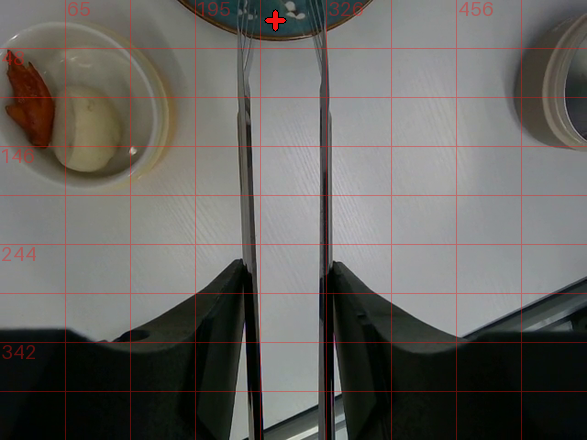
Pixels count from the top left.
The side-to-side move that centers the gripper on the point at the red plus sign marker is 14 millimetres to the left.
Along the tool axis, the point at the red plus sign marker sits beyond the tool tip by 209 millimetres.
